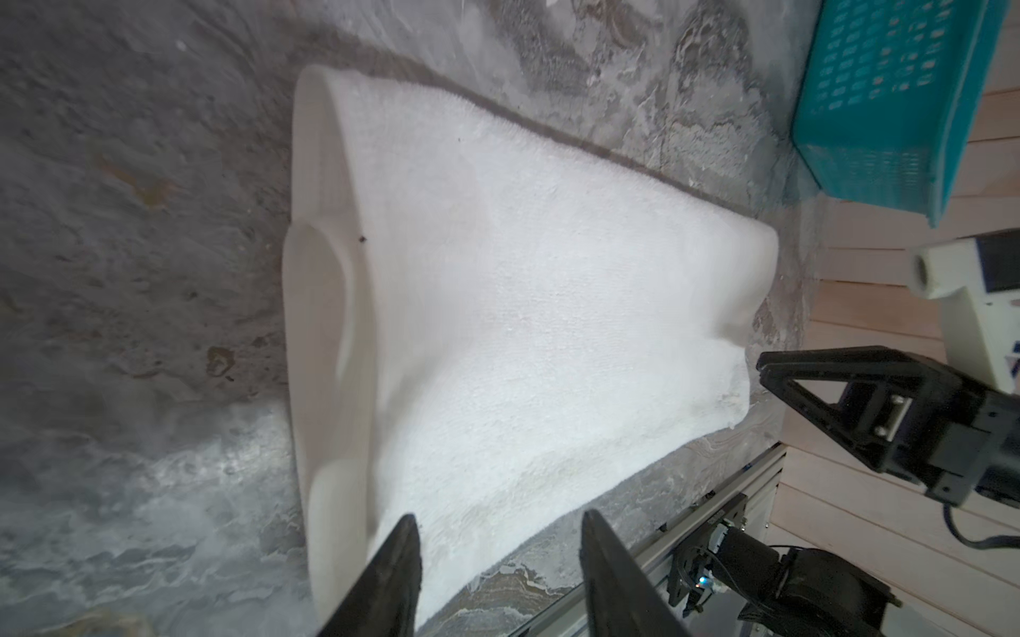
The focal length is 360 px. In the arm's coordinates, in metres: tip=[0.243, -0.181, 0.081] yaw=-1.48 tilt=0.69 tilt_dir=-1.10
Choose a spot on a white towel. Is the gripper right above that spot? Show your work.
White towel: pixel (522, 299)
Spot straight below the gripper: (391, 424)
Gap right in the picture ~ 0.049 m
Gap up in the picture ~ 0.048 m
Picture right, in the arm's axes = (cos(yaw), sin(yaw)) = (cos(-1.48), sin(-1.48)) = (0.091, -0.996)
Picture up, in the arm's axes = (-sin(yaw), cos(yaw)) = (0.996, 0.091)
Move = gap right * picture right + gap up * picture up = 0.049 * (0.091, -0.996) + 0.048 * (0.996, 0.091) = (0.052, -0.044) m
New position = tip + move = (0.243, -0.181) + (0.052, -0.044) = (0.295, -0.225) m
Distance to move = sqrt(0.052**2 + (-0.044)**2) = 0.068 m
Lined up (within 0.02 m)? 0.068 >= 0.02, so no
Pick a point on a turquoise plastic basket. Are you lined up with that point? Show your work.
Turquoise plastic basket: pixel (901, 56)
Spot straight below the gripper: (391, 424)
Gap right in the picture ~ 0.394 m
Gap up in the picture ~ 0.202 m
Picture right, in the arm's axes = (cos(yaw), sin(yaw)) = (cos(-1.48), sin(-1.48)) = (0.091, -0.996)
Picture up, in the arm's axes = (-sin(yaw), cos(yaw)) = (0.996, 0.091)
Move = gap right * picture right + gap up * picture up = 0.394 * (0.091, -0.996) + 0.202 * (0.996, 0.091) = (0.237, -0.374) m
New position = tip + move = (0.243, -0.181) + (0.237, -0.374) = (0.480, -0.555) m
Distance to move = sqrt(0.237**2 + (-0.374)**2) = 0.443 m
Lined up (within 0.02 m)? 0.443 >= 0.02, so no
